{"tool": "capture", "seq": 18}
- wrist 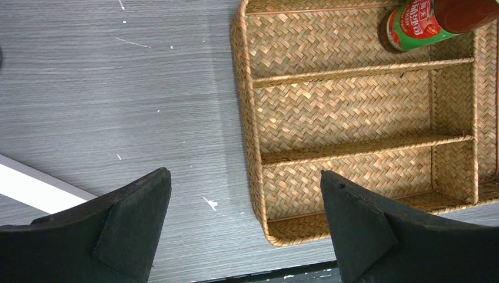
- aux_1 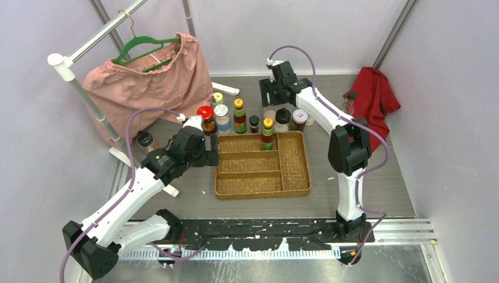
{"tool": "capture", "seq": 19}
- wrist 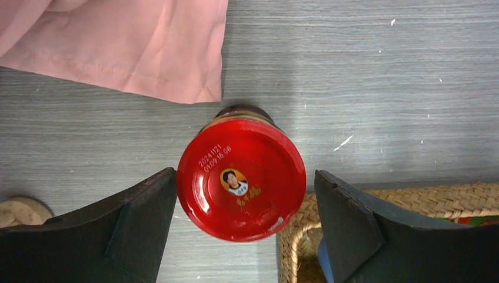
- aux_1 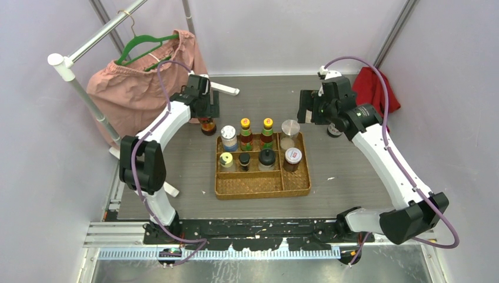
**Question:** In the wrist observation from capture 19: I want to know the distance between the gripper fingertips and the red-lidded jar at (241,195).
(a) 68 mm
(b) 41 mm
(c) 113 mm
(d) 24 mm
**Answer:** d

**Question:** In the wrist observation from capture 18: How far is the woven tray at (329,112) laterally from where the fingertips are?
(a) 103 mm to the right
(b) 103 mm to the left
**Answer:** a

